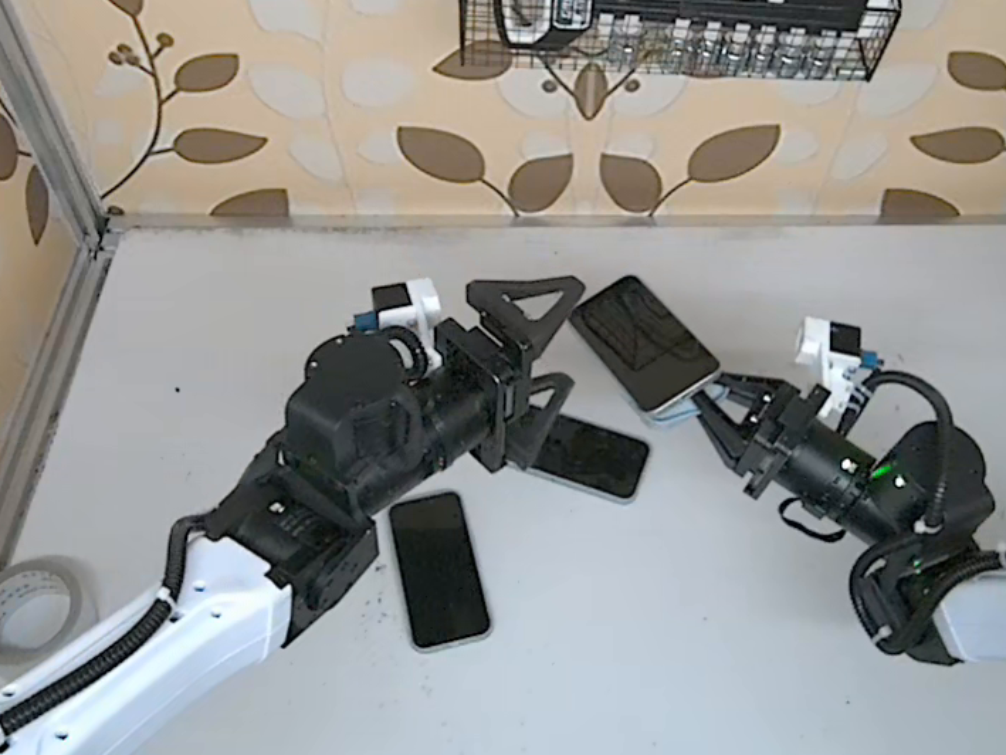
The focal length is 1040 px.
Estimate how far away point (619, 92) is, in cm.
112.2
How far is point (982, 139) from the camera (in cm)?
116.8
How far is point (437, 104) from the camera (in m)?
1.133
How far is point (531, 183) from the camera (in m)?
1.221
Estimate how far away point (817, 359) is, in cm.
79.9
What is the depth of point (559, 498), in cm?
99.8
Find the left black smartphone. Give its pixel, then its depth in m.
(443, 582), 0.931 m
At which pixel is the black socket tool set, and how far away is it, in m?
(695, 7), 0.850 m
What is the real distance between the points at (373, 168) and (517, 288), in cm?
57.4
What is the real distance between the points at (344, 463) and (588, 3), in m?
0.470
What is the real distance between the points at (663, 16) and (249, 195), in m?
0.589
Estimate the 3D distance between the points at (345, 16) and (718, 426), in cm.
57.2
